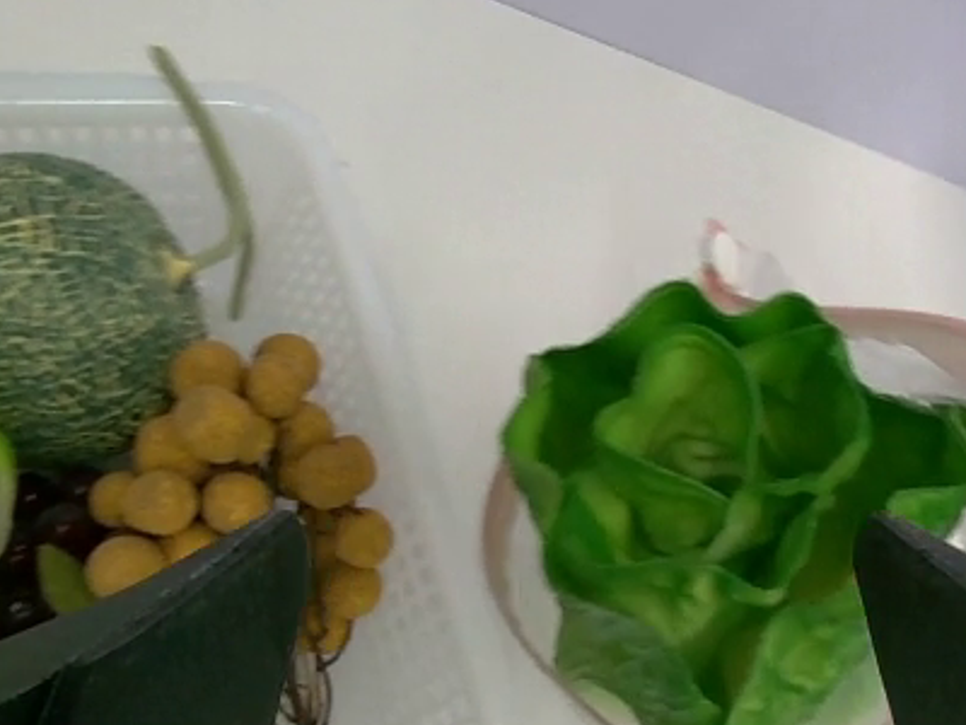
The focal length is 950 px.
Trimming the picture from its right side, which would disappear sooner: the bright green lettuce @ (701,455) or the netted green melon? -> the bright green lettuce
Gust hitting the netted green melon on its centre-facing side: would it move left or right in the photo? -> left
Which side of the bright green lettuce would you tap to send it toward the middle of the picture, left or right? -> right
